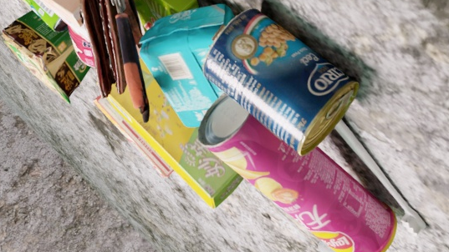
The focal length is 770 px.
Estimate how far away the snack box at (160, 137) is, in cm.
101.1
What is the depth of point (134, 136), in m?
1.115
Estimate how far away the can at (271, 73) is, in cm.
64.1
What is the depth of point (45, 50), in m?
1.093
